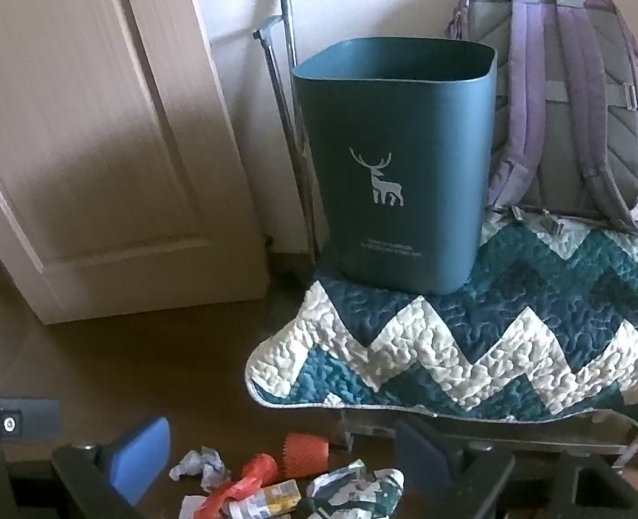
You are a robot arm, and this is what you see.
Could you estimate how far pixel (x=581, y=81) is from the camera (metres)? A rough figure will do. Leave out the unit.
0.57

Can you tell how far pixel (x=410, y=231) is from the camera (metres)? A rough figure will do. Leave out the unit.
0.51

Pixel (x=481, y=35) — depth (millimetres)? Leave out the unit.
641

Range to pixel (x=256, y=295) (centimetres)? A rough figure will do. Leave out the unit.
116

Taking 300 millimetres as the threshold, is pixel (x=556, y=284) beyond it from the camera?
yes

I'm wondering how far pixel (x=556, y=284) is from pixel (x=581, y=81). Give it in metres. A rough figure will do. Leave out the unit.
0.32

